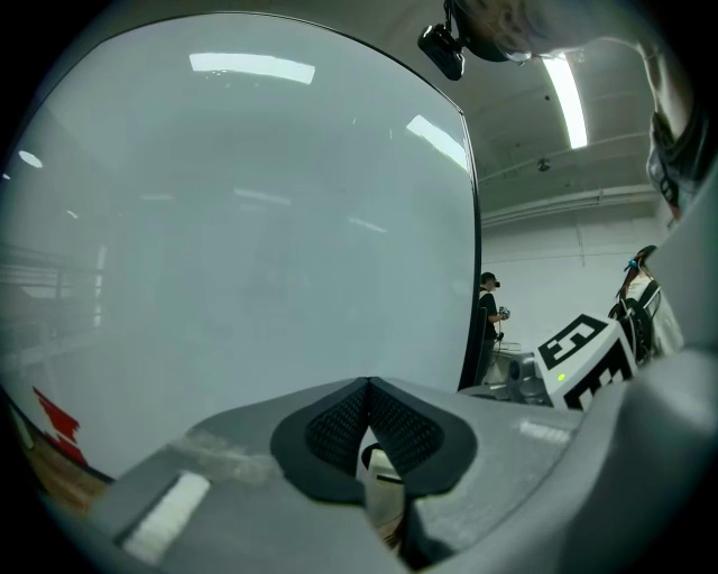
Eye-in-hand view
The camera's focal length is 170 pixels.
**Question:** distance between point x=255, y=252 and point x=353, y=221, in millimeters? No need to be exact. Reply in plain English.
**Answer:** Taking depth into account, point x=255, y=252 and point x=353, y=221 are 92 mm apart.

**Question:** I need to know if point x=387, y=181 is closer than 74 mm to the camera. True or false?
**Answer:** false

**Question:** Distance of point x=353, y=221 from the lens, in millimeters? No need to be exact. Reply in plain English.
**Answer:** The scene depth at point x=353, y=221 is 156 mm.

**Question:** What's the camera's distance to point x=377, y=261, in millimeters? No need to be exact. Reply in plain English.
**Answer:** From the viewpoint of this photo, point x=377, y=261 is 167 mm away.

